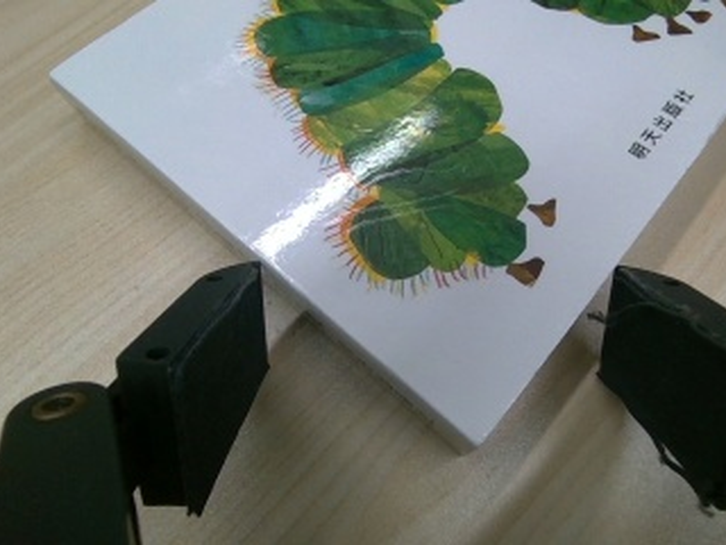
the book at (425, 148) camera range: 100 mm
the point at (305, 339) to the point at (345, 500) straight line: 34 mm
depth at the point at (343, 396): 105 mm
